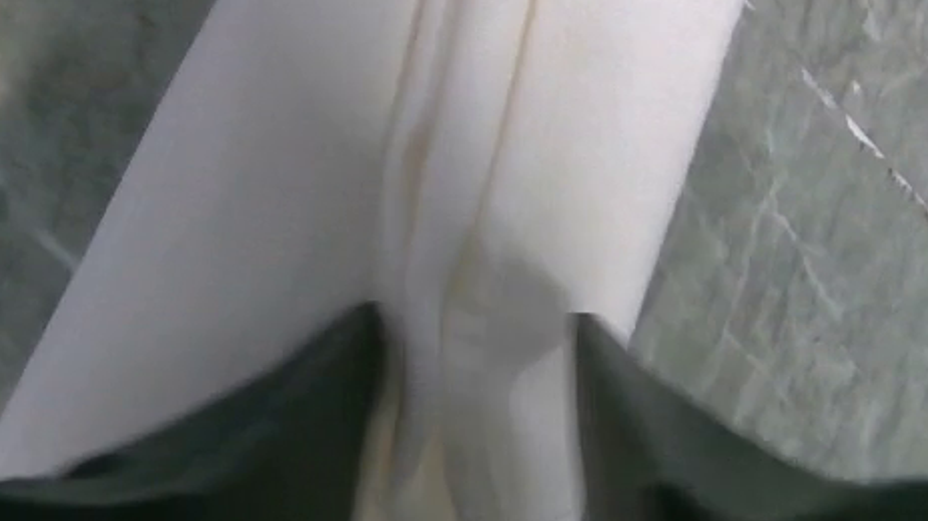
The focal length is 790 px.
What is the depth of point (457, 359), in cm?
15.3
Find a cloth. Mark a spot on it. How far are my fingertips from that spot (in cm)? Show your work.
Where the fingertips would meet: pixel (473, 331), depth: about 14.9 cm
Cloth: pixel (433, 107), depth: about 14.6 cm
Ahead = object depth - fingertip depth = 14.6 - 14.9 = -0.3 cm
Right of the fingertips: about -0.7 cm
Down from the fingertips: about -4.2 cm
Straight-line distance = sqrt(ahead^2 + right^2 + down^2) = sqrt((-0.3)^2 + (-0.7)^2 + (-4.2)^2) = 4.3 cm
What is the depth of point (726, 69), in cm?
18.7
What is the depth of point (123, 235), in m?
0.133
